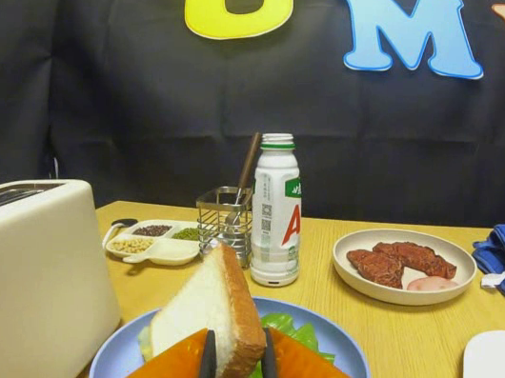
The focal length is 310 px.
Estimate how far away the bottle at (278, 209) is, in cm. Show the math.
True size ≈ 5.5 cm
Endpoints: (252, 209), (300, 210)
Size in pixels = sqrt((300 - 252)^2 + (210 - 209)^2) = 48 px
Depth = focal length * true size / size in pixels = 310 * 5.5 / 48 = 35.5 cm
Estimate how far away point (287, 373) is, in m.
0.10
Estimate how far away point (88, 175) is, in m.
0.81
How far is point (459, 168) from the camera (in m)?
0.57
